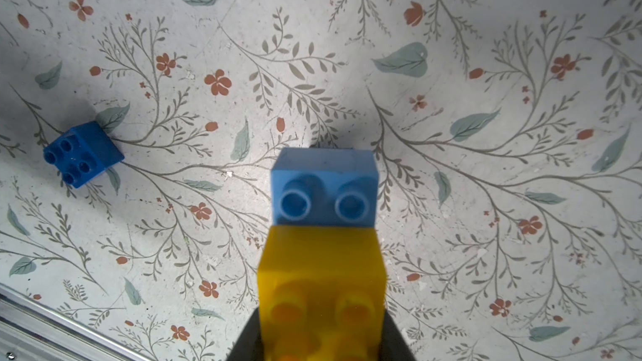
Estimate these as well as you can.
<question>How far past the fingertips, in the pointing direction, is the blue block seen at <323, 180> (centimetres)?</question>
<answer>1.0 centimetres</answer>
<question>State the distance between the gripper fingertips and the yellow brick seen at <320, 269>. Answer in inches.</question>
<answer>1.4 inches</answer>
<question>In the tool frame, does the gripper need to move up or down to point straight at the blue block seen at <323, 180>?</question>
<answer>up</answer>
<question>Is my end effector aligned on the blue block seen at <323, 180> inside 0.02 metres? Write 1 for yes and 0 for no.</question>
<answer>0</answer>
